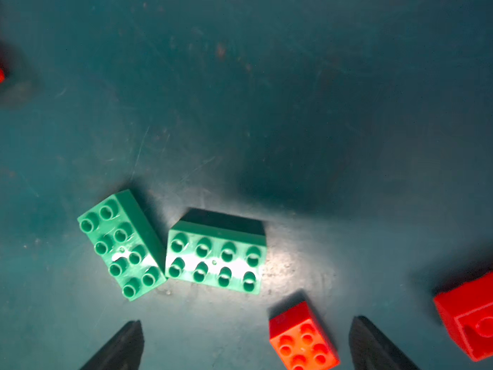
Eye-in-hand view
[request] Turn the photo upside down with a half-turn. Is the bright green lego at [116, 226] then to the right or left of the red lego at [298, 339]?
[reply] right
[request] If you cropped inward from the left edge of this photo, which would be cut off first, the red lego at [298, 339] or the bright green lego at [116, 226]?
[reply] the bright green lego
